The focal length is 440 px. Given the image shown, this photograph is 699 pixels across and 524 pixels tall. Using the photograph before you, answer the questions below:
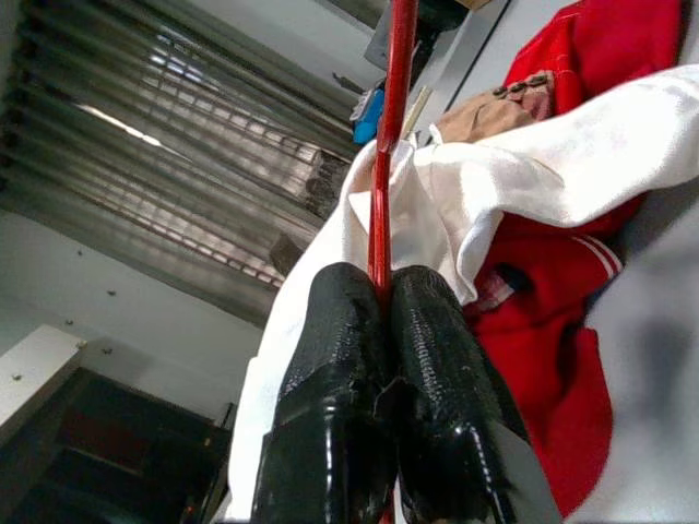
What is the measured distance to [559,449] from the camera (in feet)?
0.622

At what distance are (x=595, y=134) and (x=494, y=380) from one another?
172mm

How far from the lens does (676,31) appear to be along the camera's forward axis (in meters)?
0.248

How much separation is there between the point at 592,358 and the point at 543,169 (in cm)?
9.2

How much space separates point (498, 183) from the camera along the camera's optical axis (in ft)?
0.617

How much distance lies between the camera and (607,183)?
181 millimetres

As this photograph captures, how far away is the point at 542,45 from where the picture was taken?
33.8cm

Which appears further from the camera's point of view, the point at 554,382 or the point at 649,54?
the point at 649,54

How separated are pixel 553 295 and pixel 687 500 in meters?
0.096

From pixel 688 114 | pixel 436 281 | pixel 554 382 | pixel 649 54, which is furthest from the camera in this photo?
pixel 649 54

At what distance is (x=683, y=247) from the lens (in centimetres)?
19.0

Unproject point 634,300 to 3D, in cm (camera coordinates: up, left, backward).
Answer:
(-1.9, -13.2, -20.2)

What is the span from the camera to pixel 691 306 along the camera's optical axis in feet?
0.568

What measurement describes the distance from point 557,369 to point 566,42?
9.20 inches

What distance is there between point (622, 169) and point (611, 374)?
90 millimetres

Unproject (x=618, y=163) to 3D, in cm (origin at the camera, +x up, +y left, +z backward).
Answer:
(4.0, -11.3, -18.1)

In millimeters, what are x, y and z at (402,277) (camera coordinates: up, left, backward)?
(-4, -11, -88)

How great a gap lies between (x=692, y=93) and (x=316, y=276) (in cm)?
17.6

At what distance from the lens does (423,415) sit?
61mm

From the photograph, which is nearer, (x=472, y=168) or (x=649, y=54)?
(x=472, y=168)

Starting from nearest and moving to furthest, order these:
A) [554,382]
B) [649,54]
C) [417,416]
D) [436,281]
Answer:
[417,416] < [436,281] < [554,382] < [649,54]

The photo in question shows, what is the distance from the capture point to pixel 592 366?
8.06 inches

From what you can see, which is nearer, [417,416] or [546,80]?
[417,416]
